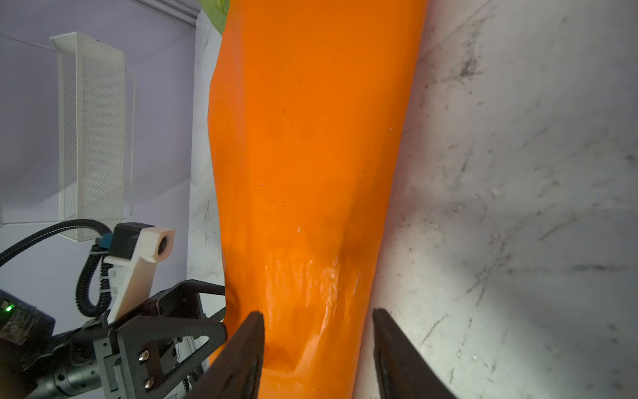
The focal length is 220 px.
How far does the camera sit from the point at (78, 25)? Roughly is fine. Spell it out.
forty-five centimetres

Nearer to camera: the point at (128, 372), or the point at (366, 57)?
the point at (366, 57)

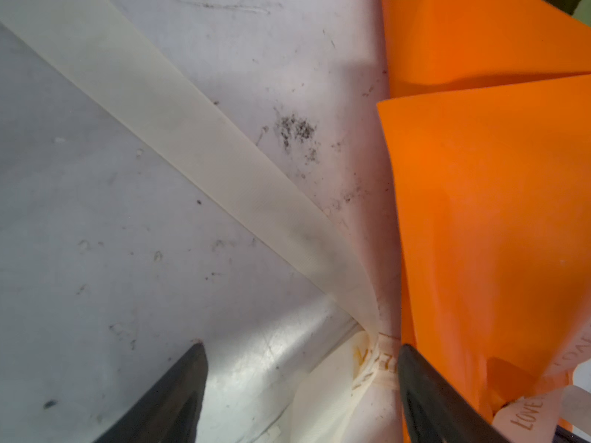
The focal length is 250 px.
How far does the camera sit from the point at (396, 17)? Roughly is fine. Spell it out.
eleven centimetres

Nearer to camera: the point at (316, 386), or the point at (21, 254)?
the point at (21, 254)

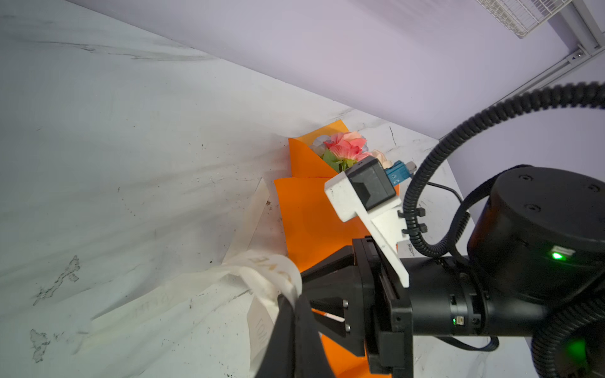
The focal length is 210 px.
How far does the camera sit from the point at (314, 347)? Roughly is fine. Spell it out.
seven centimetres

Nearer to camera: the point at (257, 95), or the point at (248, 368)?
the point at (248, 368)

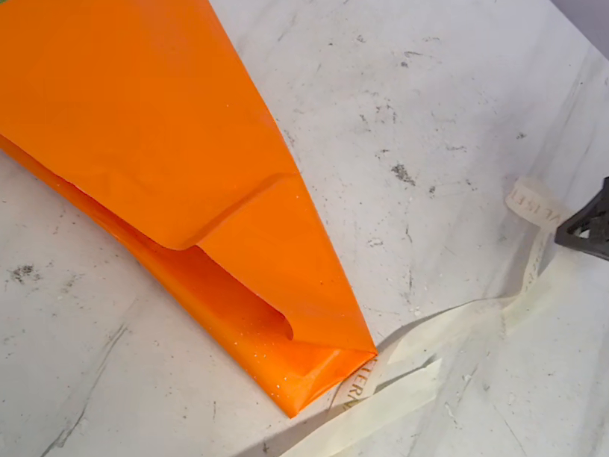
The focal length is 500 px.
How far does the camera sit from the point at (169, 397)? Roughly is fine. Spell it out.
thirty-six centimetres

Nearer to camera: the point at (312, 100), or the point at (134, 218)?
the point at (134, 218)

